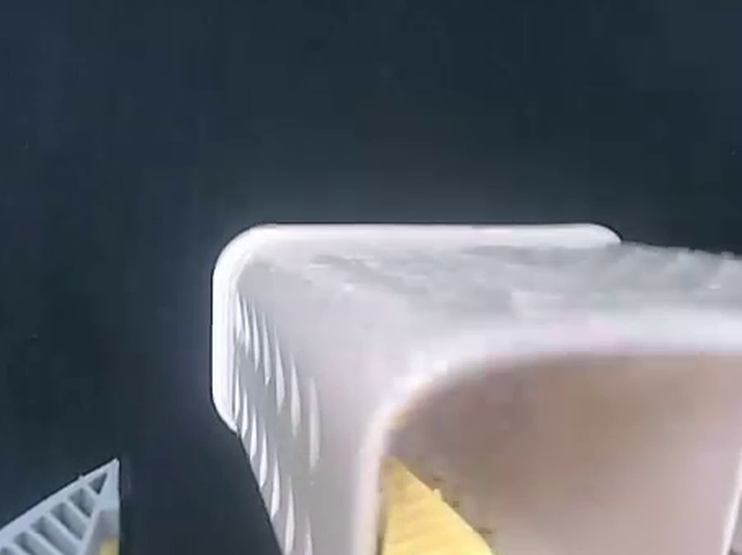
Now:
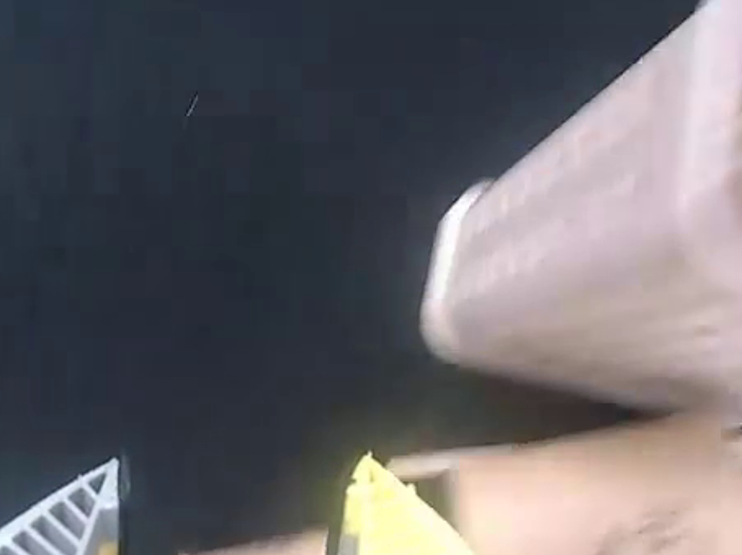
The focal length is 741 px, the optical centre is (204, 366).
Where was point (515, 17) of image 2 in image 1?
[350, 123]
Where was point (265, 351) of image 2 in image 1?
hidden
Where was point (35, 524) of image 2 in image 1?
on the gripper
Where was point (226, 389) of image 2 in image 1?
out of view
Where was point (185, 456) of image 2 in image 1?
out of view
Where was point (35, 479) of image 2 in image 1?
out of view
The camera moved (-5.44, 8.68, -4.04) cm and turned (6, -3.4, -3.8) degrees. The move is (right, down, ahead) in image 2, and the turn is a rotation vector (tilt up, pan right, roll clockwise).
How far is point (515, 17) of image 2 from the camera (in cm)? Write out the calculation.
Match in image 1: (350, 123)
Lens distortion: small
Corrected for the turn = (350, 123) rotated by (-6, 3.4, 3.8) degrees = (405, 215)
Shift in y = 215 - 17 = 198 px
Pixels from centre = 215 - 366 = -151 px
Depth = (focal length * move down - pixels from centre * move ahead) / shift = (741 * 8.68 - (-151) * (-4.04)) / 198 = (6431.88 - 610.04) / 198 = 5821.84 / 198 = 29.4 cm
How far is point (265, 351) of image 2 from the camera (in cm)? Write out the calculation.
Match in image 1: hidden, so can't triangulate
Estimated depth ~ 28.3 cm
